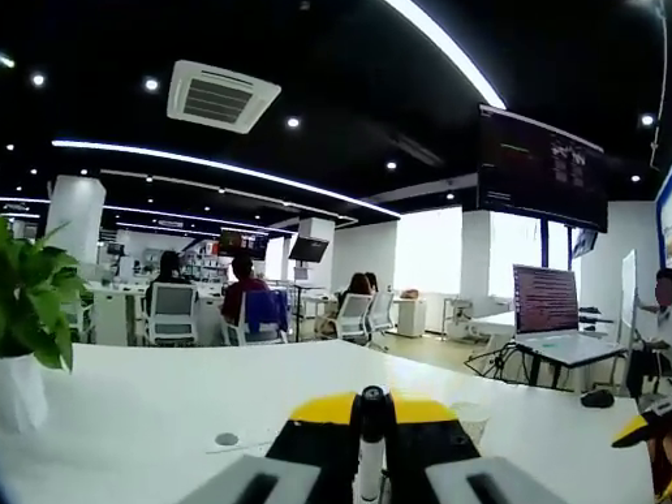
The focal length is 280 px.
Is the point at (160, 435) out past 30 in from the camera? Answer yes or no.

No.

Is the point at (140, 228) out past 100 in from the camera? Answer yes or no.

Yes.

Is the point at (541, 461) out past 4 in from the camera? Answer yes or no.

Yes.

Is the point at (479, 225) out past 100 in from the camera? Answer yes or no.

Yes.

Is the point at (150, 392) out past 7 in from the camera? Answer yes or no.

Yes.

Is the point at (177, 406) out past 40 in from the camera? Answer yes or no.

No.

